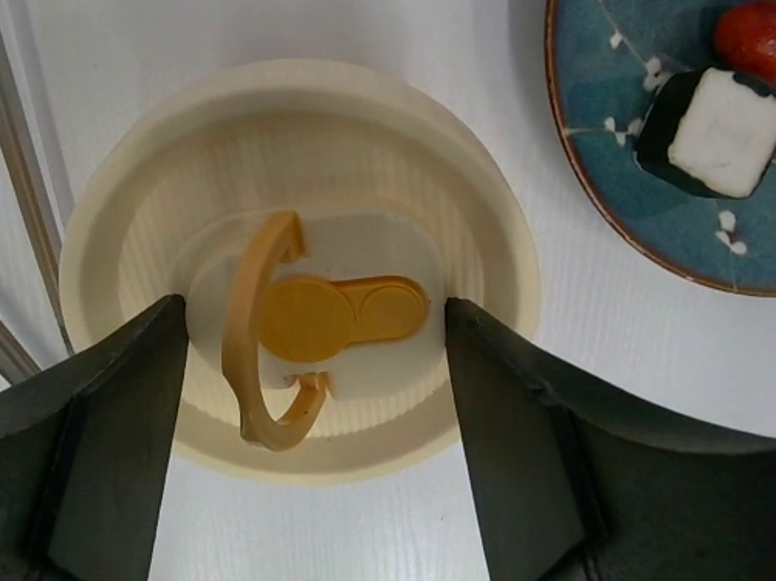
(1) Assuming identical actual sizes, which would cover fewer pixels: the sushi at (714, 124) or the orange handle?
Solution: The sushi
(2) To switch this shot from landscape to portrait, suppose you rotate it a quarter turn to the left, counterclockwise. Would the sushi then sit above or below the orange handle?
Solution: Above
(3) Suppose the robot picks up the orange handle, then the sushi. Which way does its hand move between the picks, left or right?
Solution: Right
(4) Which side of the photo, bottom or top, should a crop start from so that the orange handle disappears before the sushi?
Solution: Bottom
